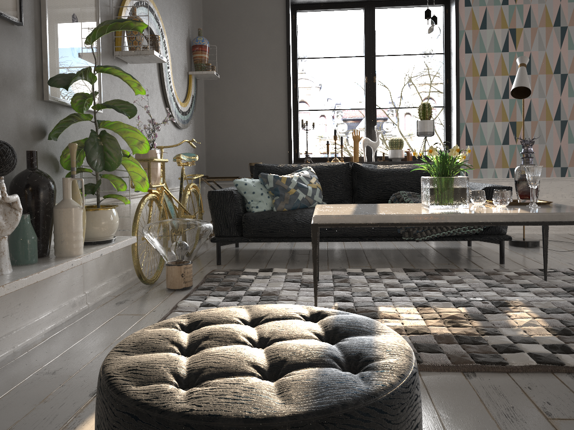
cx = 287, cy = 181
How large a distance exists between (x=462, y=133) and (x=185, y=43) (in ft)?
9.92

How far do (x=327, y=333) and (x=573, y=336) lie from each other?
1.40m

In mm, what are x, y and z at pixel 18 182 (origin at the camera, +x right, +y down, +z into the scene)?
(-1094, 7, 2018)

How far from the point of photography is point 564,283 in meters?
2.99

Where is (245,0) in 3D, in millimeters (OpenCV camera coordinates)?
(-452, -1979, 5438)

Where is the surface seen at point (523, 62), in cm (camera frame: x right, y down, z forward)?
(209, -105, 439)

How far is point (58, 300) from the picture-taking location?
2.47 metres

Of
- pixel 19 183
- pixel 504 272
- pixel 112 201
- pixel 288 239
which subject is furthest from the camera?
pixel 288 239

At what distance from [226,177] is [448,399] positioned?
378 centimetres

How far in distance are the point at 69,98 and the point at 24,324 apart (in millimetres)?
1129

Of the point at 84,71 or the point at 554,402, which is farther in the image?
the point at 84,71

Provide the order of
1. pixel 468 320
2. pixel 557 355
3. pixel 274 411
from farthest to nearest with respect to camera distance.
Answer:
pixel 468 320, pixel 557 355, pixel 274 411

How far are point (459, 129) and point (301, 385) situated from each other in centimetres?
483

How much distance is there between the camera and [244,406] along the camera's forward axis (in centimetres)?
86

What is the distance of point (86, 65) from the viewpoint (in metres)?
2.75

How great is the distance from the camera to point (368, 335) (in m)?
1.22

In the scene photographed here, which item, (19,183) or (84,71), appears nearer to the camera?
(19,183)

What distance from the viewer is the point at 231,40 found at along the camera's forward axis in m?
5.46

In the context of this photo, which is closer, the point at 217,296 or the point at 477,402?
the point at 477,402

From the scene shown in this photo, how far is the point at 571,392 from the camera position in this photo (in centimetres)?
162

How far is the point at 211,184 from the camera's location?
5.50 metres

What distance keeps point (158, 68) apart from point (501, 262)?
3.07 m

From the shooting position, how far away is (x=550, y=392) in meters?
1.62
